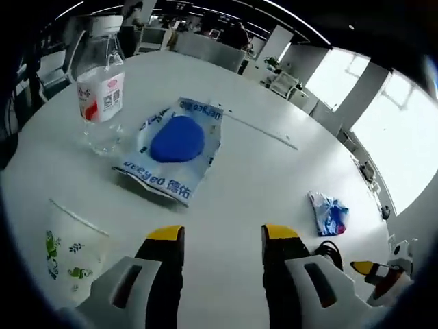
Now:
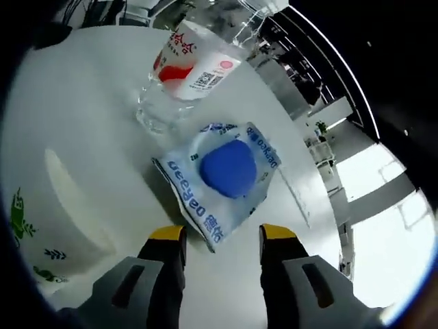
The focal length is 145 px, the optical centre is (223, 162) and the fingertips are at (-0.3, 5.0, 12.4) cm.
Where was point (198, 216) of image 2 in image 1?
[160, 184]
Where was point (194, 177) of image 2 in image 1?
[149, 162]
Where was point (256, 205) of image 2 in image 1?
[214, 154]
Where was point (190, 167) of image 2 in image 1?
[143, 158]
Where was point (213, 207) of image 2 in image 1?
[172, 174]
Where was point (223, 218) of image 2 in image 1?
[185, 178]
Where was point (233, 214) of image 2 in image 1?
[194, 171]
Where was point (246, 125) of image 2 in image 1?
[178, 101]
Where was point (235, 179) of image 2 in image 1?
[184, 145]
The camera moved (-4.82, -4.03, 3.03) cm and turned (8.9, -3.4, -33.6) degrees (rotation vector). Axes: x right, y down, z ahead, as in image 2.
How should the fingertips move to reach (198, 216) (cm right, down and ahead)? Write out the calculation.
In image 1: (160, 184)
Lens distortion: too large to triangulate
Depth by eye: about 12.2 cm
Right of the camera: about -2.2 cm
Down from the camera: about 4.7 cm
Offset = (right, down, depth) - fingertips = (-2.2, 4.7, 12.2) - (-0.3, 5.0, 12.4) = (-1.9, -0.3, -0.2) cm
Would closing now pinch that exact spot? yes
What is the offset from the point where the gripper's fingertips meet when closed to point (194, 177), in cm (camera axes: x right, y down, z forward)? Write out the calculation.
In image 1: (149, 162)
Lens distortion: too large to triangulate
Depth by eye: about 15.0 cm
Right of the camera = (x - centre x) * depth / focal length = (194 - 223) * 15.0 / 145 = -3.0 cm
Down from the camera = (y - centre y) * depth / focal length = (177 - 162) * 15.0 / 145 = 1.6 cm
Offset = (right, down, depth) - fingertips = (-3.0, 1.6, 15.0) - (-0.3, 5.0, 12.4) = (-2.7, -3.4, 2.6) cm
Would closing now pinch that exact spot? no
